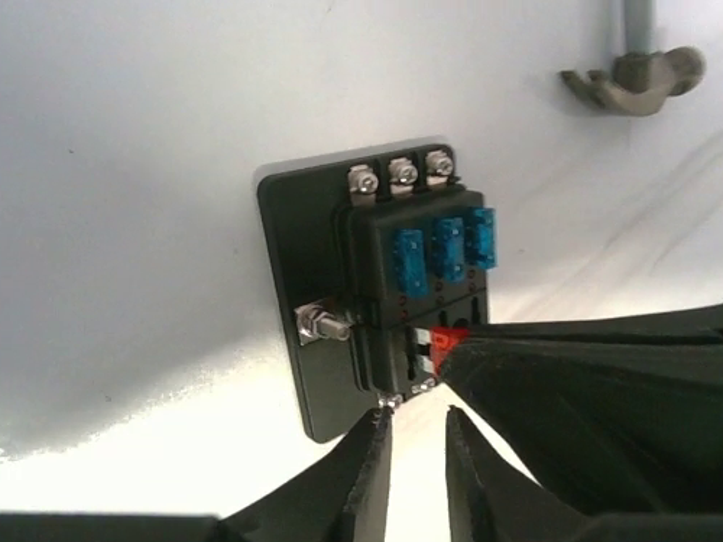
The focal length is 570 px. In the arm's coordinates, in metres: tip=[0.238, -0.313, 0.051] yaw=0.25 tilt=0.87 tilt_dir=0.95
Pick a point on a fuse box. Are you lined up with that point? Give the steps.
Fuse box: at (389, 286)
Going straight down, the gripper lands at: (319, 373)
Error right in the image ~ 0.013 m
Error up in the image ~ 0.029 m
Image right, in the arm's axes = (cos(yaw), sin(yaw)) = (cos(0.25), sin(0.25)) = (0.969, 0.247)
Image up, in the arm's axes = (-sin(yaw), cos(yaw)) = (-0.247, 0.969)
Move = error right * image right + error up * image up = 0.013 * (0.969, 0.247) + 0.029 * (-0.247, 0.969) = (0.005, 0.031) m
New position = tip + move = (0.238, -0.313) + (0.005, 0.031) = (0.243, -0.282) m
Distance to move = sqrt(0.005**2 + 0.031**2) = 0.031 m
Lined up (within 0.02 m)? 0.031 >= 0.02, so no
